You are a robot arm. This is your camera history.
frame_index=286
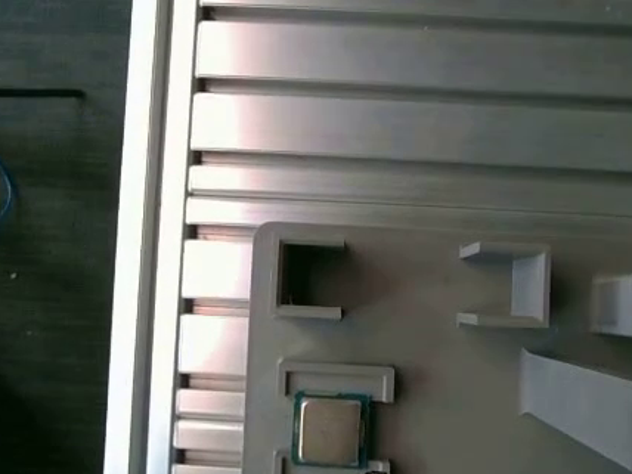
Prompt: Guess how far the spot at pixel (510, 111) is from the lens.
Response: Roughly 31.7cm

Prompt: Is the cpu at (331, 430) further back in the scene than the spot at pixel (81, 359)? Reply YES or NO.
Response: NO

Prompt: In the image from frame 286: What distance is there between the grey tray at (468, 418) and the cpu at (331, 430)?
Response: Roughly 7.2cm

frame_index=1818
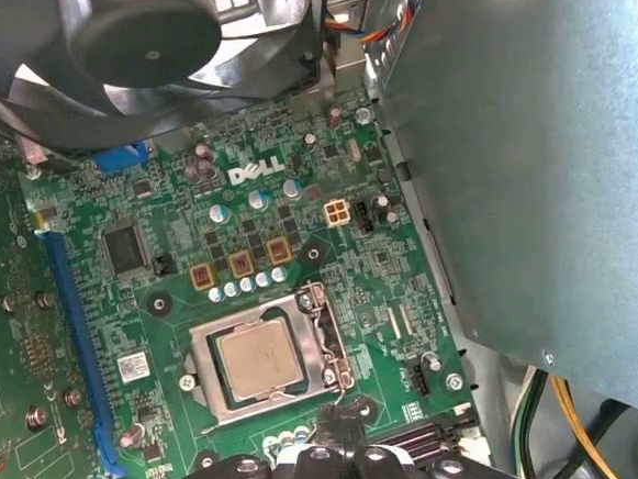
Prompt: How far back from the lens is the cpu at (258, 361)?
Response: Roughly 19.4cm

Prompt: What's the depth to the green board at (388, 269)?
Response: Roughly 20.6cm

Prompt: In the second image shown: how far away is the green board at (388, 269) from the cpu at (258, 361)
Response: Roughly 7.3cm

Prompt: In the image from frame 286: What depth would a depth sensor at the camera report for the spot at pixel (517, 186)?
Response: Roughly 31.4cm

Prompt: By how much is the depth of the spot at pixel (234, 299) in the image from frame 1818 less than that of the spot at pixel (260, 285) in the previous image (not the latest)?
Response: 10.5cm

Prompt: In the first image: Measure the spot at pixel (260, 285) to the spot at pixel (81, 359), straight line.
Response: Roughly 99.4cm

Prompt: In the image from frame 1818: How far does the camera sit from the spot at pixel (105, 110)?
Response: Roughly 14.1cm

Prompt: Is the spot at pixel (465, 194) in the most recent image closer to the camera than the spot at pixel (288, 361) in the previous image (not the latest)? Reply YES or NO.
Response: YES

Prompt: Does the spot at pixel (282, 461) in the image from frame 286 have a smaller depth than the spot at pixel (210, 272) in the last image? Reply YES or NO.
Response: NO

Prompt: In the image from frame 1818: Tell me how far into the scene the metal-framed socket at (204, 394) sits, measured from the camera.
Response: Roughly 19.6cm

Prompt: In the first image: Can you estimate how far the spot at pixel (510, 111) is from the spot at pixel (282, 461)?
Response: Roughly 21.8cm

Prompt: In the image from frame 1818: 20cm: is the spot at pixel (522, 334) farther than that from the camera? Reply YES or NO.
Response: NO

